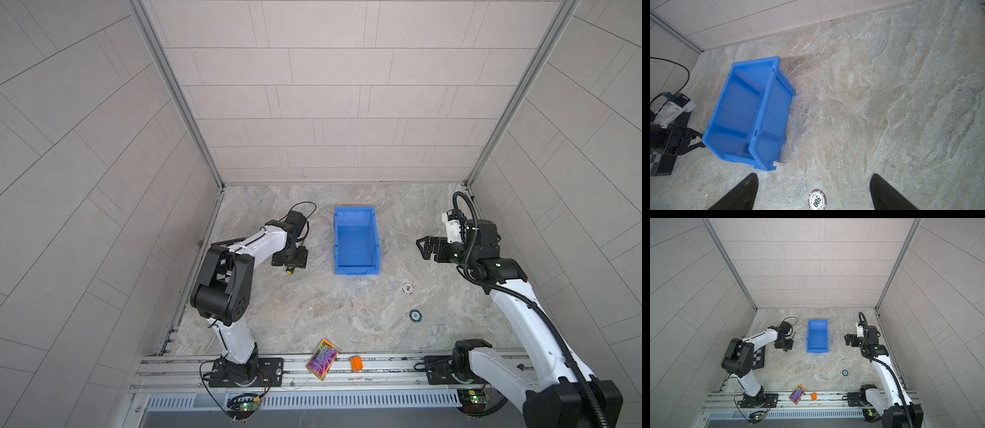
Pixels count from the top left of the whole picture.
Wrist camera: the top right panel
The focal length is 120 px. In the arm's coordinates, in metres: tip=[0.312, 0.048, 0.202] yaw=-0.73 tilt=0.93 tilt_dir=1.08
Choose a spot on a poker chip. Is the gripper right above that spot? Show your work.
Poker chip: at (817, 199)
Where the gripper would land: (839, 169)
Gap right in the picture ≈ -0.053 m
Gap up in the picture ≈ -0.056 m
Picture right, in the arm's axes = (cos(yaw), sin(yaw)) = (cos(-0.73), sin(-0.73)) = (0.745, -0.667)
Picture up, in the arm's axes = (-sin(yaw), cos(yaw)) = (0.667, 0.745)
Move = gap right × picture right + gap up × picture up = -0.053 × (0.745, -0.667) + (-0.056) × (0.667, 0.745) = (-0.077, -0.006) m
New position = tip + move = (0.312, 0.048) + (-0.077, -0.006) = (0.235, 0.042) m
Distance to move = √((-0.077)² + (-0.006)²) = 0.077 m
Lined up (within 0.02 m)? 0.077 ≥ 0.02, so no
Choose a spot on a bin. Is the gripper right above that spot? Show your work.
Bin: at (762, 112)
Where the gripper would land: (839, 169)
Gap right in the picture ≈ -0.136 m
Gap up in the picture ≈ 0.096 m
Picture right, in the arm's axes = (cos(yaw), sin(yaw)) = (cos(-0.73), sin(-0.73)) = (0.745, -0.667)
Picture up, in the arm's axes = (-sin(yaw), cos(yaw)) = (0.667, 0.745)
Move = gap right × picture right + gap up × picture up = -0.136 × (0.745, -0.667) + 0.096 × (0.667, 0.745) = (-0.037, 0.162) m
New position = tip + move = (0.312, 0.048) + (-0.037, 0.162) = (0.275, 0.210) m
Distance to move = √((-0.037)² + 0.162²) = 0.166 m
Lined up (within 0.02 m)? 0.166 ≥ 0.02, so no
